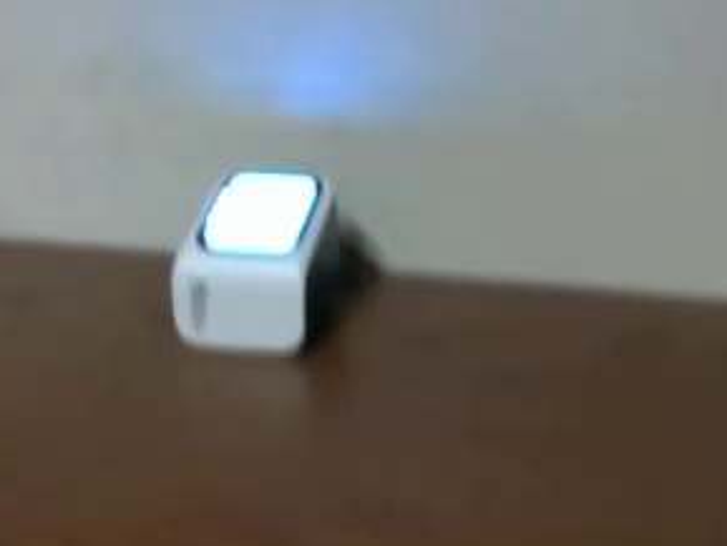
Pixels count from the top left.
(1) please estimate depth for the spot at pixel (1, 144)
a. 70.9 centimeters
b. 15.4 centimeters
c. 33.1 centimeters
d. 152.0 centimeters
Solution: a
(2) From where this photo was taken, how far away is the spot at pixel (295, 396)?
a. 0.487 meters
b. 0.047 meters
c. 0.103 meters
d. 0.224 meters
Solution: a
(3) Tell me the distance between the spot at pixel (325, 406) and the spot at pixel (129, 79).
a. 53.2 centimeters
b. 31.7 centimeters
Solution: b
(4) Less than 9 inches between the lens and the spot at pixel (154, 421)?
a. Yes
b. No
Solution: b
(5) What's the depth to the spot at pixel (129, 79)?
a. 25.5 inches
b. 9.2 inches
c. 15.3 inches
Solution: a
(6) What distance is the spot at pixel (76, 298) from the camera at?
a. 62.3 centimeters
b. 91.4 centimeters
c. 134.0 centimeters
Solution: a
